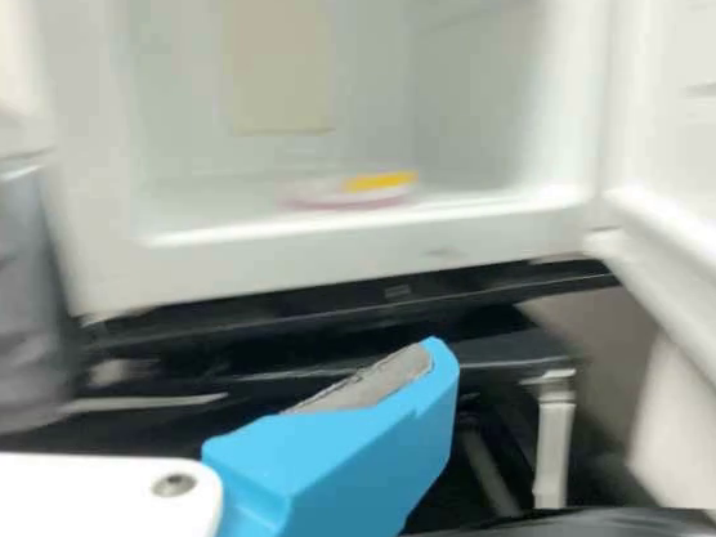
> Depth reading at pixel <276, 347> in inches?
12.6
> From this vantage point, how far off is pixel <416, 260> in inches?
13.2
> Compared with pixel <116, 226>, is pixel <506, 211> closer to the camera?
no
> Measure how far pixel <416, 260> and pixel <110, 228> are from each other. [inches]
6.4
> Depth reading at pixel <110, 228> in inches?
11.0
